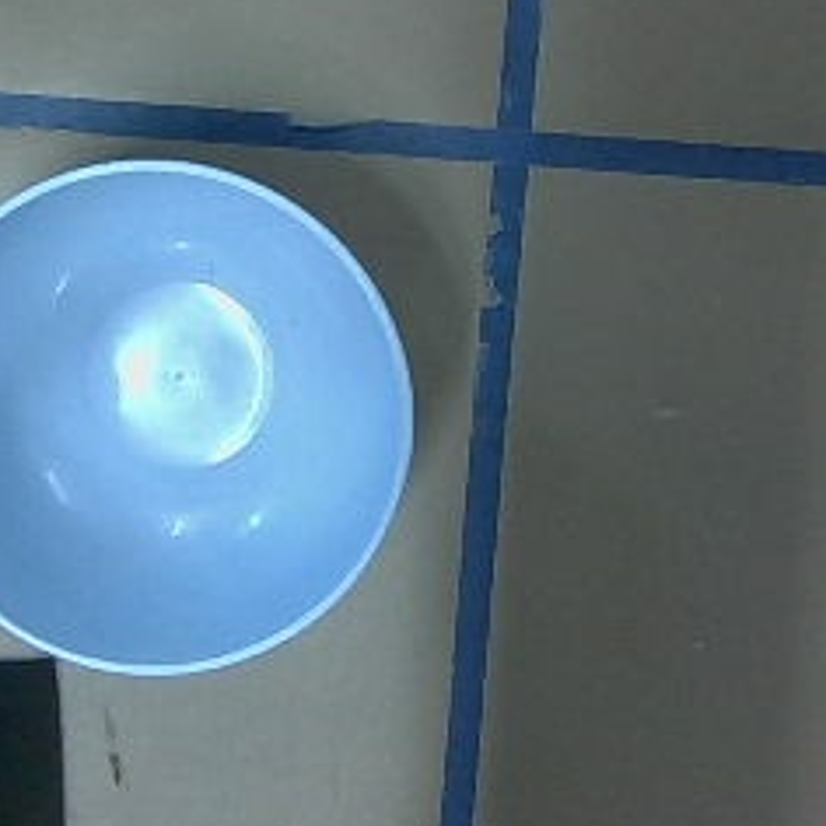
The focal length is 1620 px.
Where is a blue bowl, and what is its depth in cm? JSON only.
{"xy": [152, 400], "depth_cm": 47.2}
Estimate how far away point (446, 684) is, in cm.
48.6
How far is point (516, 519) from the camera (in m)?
0.480
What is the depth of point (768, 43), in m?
0.462
